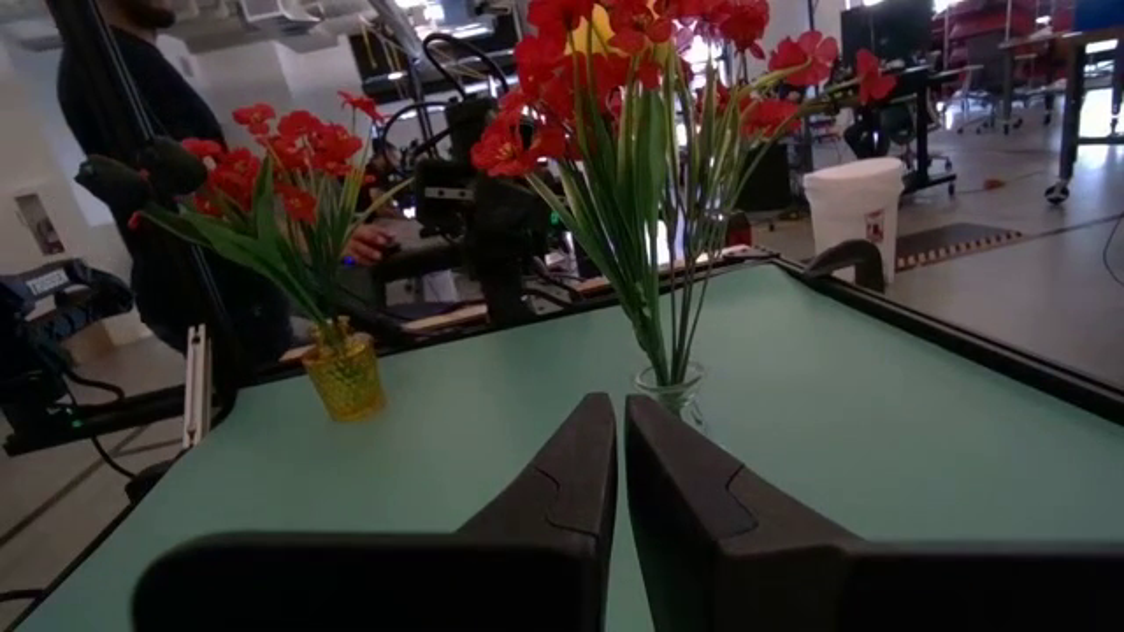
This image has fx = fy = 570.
Q: How long is the small yellow vase from one end to the other? No need to be exact.
A: approximately 4 inches
Q: Before the grasp: does the small yellow vase fit within a 1 inch grip aperture? (Y/N)
A: N
Q: How far into the scene is the small yellow vase, counting from the camera? No need to be exact.
A: approximately 23 inches
